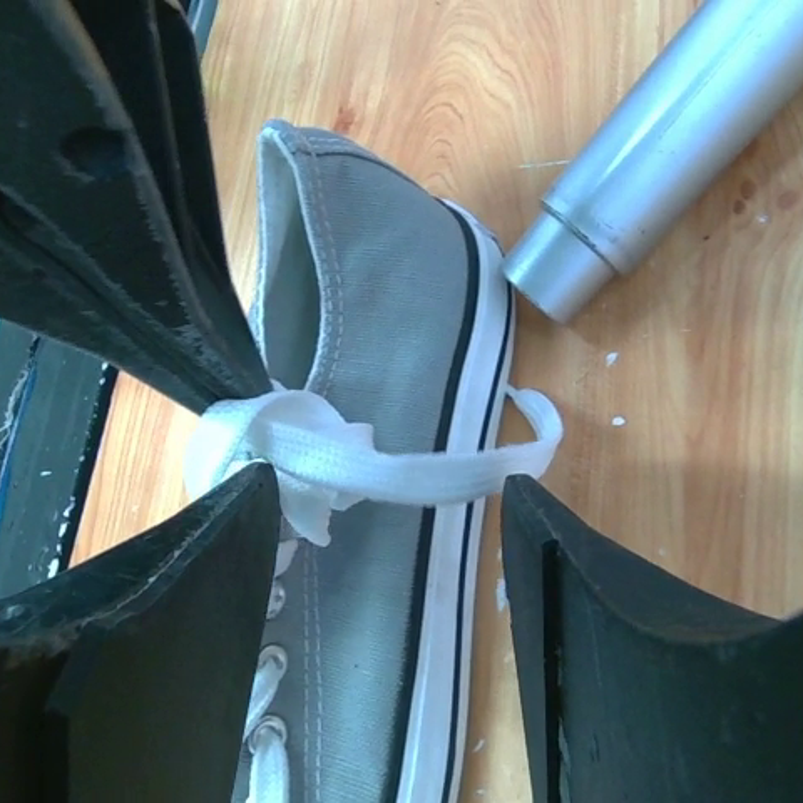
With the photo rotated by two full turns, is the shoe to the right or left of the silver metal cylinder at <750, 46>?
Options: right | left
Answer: left
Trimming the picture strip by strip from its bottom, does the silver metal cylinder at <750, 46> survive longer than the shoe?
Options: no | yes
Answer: yes
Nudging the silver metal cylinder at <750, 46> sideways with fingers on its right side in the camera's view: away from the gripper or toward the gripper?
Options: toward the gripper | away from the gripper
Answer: toward the gripper
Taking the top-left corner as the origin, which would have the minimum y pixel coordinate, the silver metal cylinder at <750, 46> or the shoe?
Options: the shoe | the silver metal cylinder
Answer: the silver metal cylinder
